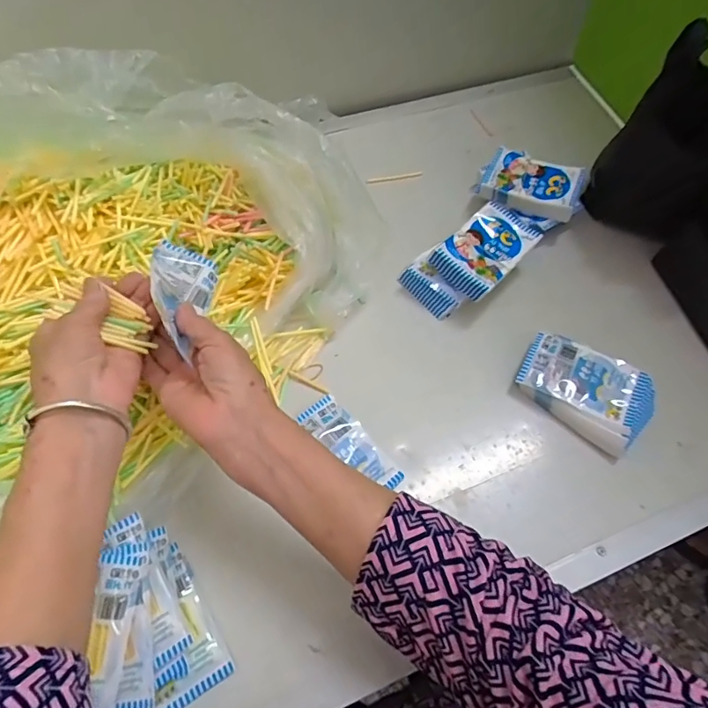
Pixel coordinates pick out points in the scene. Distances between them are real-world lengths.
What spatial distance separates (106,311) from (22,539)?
0.173 m

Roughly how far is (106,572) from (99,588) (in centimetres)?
1.0

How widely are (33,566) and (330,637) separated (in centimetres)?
21.3

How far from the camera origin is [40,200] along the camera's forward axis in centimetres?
46.2

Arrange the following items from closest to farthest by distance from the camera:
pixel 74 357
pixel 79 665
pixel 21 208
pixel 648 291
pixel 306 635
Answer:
pixel 79 665 < pixel 74 357 < pixel 306 635 < pixel 21 208 < pixel 648 291

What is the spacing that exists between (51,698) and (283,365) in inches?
11.63

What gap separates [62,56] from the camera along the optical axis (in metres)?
0.411

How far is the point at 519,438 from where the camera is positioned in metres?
0.457

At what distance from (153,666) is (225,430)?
171 mm

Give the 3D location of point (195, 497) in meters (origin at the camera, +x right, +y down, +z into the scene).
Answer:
(-0.130, 0.118, 0.404)

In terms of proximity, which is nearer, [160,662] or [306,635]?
[160,662]

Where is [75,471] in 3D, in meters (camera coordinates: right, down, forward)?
(-0.165, 0.070, 0.291)

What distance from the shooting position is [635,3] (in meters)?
0.749

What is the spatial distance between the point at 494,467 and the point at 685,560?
2.825ft

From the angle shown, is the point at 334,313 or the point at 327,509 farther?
the point at 334,313

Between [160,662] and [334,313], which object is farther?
[334,313]

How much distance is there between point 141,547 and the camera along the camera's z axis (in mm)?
365

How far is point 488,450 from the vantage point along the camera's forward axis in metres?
0.451

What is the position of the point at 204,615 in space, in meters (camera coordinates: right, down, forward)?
(-0.112, 0.196, 0.369)

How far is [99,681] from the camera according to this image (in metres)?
0.326

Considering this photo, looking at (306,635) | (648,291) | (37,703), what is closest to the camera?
(37,703)

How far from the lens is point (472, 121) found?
2.282ft

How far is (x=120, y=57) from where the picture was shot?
16.92 inches
